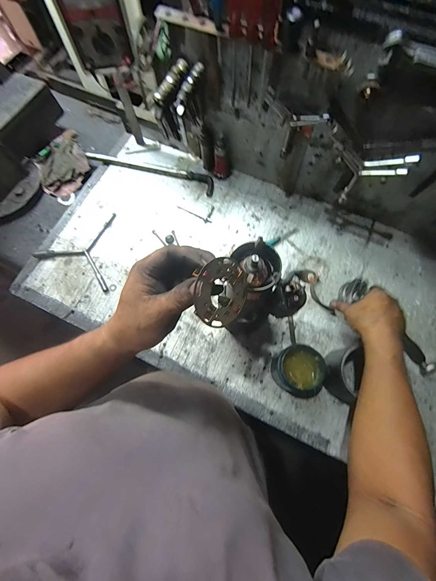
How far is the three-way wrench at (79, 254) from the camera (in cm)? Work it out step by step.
Opposite edges: (33, 257), (115, 214)
Real span parallel to the image plane ≈ 23.9 cm
Span in the image = √((115 - 33)² + (257 - 214)²) = 93 px
Focal length ≈ 270 px
Distance from the camera = focal length × real span / span in the image = 270 × 23.9 / 93 = 69.4 cm
